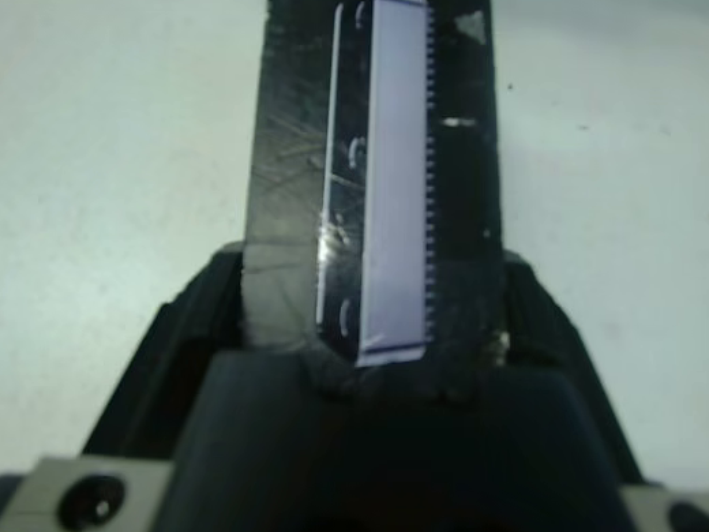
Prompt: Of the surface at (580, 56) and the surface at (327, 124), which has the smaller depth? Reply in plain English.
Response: The surface at (327, 124), by the look of it.

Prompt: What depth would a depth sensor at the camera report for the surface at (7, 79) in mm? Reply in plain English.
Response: It's roughly 115mm from the lens.

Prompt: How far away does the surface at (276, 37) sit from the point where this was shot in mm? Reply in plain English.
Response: The surface at (276, 37) sits about 102mm away.

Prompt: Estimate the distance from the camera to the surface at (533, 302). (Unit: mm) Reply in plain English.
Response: It's 86mm away.

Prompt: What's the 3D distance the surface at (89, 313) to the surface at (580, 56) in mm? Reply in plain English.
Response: I get 193mm.

